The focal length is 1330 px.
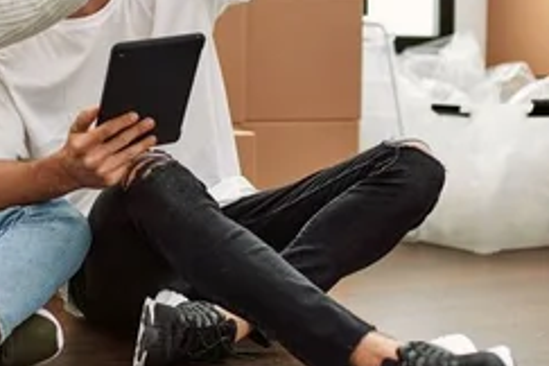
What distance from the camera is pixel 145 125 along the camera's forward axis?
193cm

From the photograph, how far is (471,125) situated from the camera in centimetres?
367

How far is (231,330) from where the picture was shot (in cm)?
209

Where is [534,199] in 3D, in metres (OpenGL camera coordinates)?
(0.69, -0.04, -3.67)

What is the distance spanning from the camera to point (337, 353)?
1793 millimetres

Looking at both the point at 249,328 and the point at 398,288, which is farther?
the point at 398,288

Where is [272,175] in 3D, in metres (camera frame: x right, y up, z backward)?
(-0.01, 0.02, -3.46)

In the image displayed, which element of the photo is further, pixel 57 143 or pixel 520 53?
pixel 520 53

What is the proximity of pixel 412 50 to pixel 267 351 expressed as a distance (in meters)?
2.15

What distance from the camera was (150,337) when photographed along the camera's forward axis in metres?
2.01

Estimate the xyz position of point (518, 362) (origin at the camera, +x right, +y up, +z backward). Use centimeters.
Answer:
(39, -29, -223)

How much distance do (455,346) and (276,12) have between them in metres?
1.79

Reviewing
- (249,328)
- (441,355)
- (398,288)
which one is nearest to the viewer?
(441,355)

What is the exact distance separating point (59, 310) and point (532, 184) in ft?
5.14

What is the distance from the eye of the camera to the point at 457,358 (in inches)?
70.0

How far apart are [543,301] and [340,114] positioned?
979mm

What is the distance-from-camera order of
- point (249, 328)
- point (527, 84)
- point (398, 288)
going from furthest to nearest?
point (527, 84) → point (398, 288) → point (249, 328)

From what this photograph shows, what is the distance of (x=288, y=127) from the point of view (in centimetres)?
352

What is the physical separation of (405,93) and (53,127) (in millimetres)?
1836

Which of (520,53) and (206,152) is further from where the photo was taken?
(520,53)

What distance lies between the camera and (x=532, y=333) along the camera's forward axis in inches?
97.7

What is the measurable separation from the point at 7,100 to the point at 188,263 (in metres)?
0.55

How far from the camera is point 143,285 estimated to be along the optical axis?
217 cm
